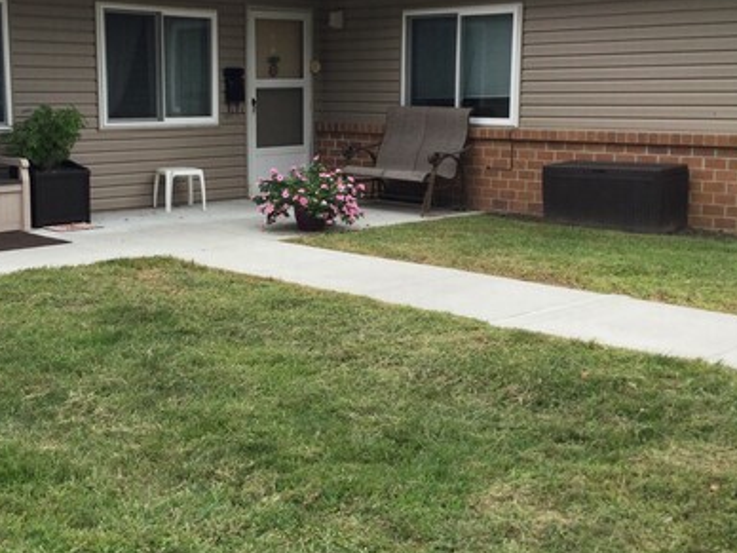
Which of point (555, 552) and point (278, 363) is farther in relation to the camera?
point (278, 363)

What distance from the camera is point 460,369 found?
453cm

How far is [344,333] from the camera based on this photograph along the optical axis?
16.8 feet

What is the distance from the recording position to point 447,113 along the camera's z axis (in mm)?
10402

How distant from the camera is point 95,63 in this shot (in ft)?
31.4

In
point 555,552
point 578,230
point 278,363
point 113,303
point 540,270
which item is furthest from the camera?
point 578,230

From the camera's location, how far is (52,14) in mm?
9167

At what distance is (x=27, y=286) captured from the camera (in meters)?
6.03

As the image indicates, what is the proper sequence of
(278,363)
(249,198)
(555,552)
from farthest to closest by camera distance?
(249,198), (278,363), (555,552)

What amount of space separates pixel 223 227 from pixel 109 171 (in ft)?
5.32

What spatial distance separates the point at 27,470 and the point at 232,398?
0.95m

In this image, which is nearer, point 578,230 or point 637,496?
point 637,496

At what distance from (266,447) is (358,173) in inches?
268

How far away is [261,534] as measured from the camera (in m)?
2.99

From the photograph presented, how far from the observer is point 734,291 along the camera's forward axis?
6.29 m

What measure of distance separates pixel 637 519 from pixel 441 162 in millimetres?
7200

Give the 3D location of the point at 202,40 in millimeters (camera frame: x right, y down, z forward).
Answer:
(-1683, -2388, 10449)

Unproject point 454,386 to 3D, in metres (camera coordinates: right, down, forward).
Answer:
(0.35, 0.45, 4.34)

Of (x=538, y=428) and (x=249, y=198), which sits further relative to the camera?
(x=249, y=198)

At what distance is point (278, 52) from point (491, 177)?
2.81 metres

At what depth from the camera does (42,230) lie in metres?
8.46

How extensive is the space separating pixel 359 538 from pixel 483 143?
7.72 meters

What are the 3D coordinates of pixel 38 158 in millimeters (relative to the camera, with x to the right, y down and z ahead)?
(-2780, -993, 8632)
